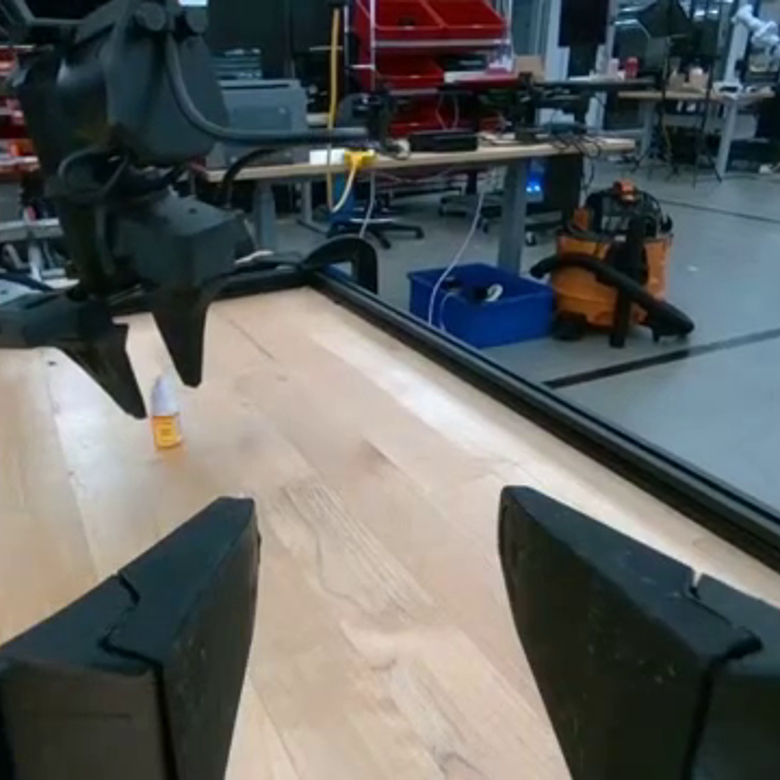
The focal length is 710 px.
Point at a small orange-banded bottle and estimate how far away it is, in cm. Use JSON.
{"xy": [167, 434], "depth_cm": 46.7}
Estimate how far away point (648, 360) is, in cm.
258.6
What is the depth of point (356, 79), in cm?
391.2
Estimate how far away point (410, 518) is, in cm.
38.2
